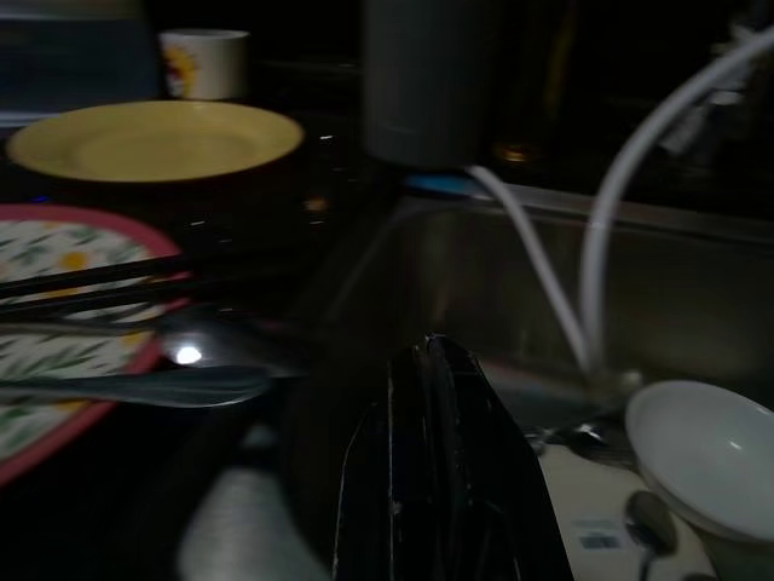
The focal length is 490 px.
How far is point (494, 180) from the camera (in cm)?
41.7
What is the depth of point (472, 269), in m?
0.431
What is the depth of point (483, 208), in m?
0.416
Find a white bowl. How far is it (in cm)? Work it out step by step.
Pixel: (708, 453)
Endpoints: (699, 383), (699, 525)
Size in pixels = 525 - 383 = 142 px
Physical size ≈ 11.8 cm
Distance = focal length × physical size / size in pixels = 490 × 11.8 / 142 = 40.7 cm
